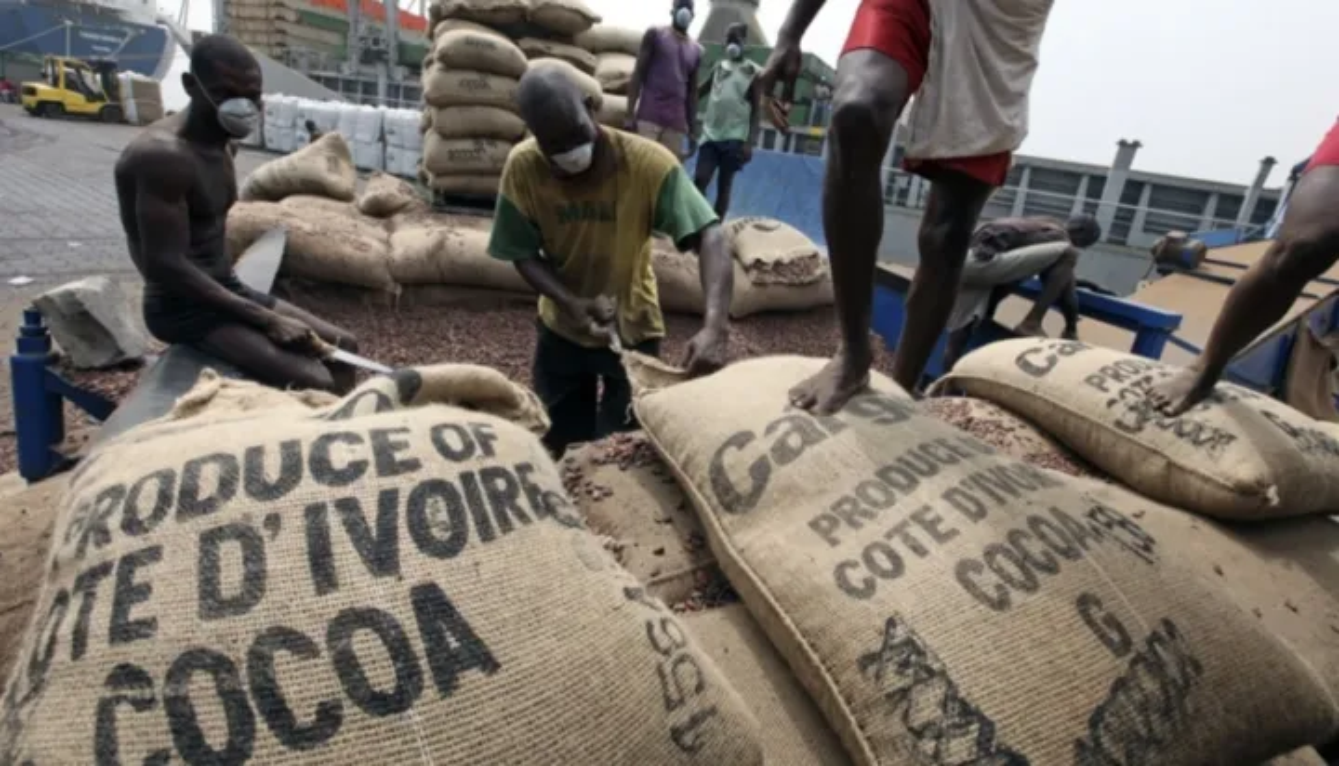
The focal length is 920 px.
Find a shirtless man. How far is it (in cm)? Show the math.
Pixel: (194, 229)
Opposite edges: (194, 47), (257, 378)
Apparent span = sqrt((257 - 194)**2 + (378 - 47)**2) = 337 px
True span ~ 87.2 cm
Depth = focal length * true span / apparent span = 920 * 87.2 / 337 = 238.1 cm
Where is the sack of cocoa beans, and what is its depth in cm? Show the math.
Pixel: (305, 173)
Opposite edges: (238, 192), (352, 162)
Apparent span = sqrt((352 - 238)**2 + (192 - 162)**2) = 118 px
True span ~ 59.2 cm
Depth = focal length * true span / apparent span = 920 * 59.2 / 118 = 461.6 cm
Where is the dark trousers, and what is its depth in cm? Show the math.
Pixel: (583, 389)
Opposite edges: (542, 324), (596, 437)
Apparent span = sqrt((596 - 542)**2 + (437 - 324)**2) = 125 px
True span ~ 35.6 cm
Depth = focal length * true span / apparent span = 920 * 35.6 / 125 = 262.0 cm
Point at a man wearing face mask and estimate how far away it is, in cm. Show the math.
Pixel: (601, 255)
Opposite edges: (560, 73), (627, 426)
Apparent span = sqrt((627 - 560)**2 + (426 - 73)**2) = 359 px
True span ~ 92.8 cm
Depth = focal length * true span / apparent span = 920 * 92.8 / 359 = 237.8 cm
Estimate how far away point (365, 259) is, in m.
4.19
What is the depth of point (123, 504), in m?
1.14
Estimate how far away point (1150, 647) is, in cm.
128.7
